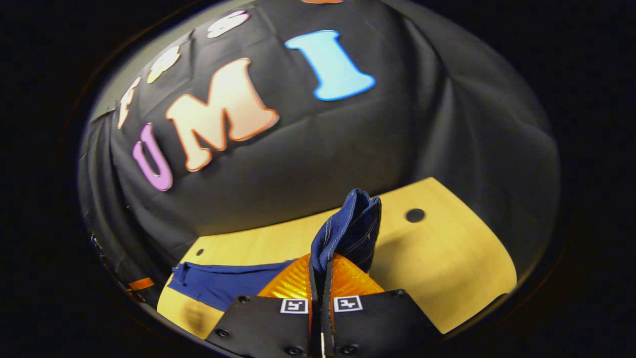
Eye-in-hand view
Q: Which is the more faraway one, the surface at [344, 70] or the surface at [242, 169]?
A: The surface at [242, 169]
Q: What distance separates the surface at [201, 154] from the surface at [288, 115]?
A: 30.8 cm
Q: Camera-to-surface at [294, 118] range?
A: 38.7 cm
